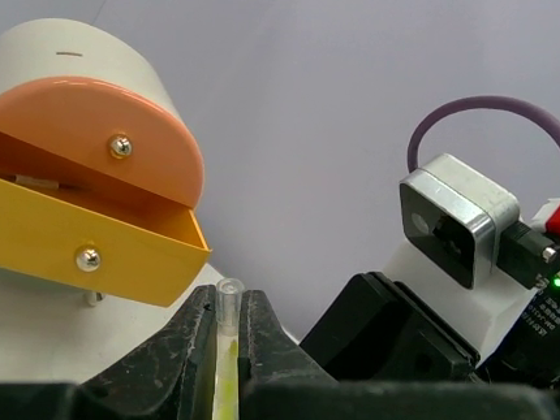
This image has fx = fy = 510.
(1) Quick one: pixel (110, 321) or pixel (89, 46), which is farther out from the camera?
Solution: pixel (110, 321)
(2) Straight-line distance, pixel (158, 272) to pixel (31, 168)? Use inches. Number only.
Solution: 6.7
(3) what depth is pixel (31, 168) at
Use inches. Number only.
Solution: 19.6
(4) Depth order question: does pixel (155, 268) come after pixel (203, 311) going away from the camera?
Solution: Yes.
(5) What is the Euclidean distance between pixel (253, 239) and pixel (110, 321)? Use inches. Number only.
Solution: 13.2
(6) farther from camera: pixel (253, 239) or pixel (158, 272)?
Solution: pixel (253, 239)
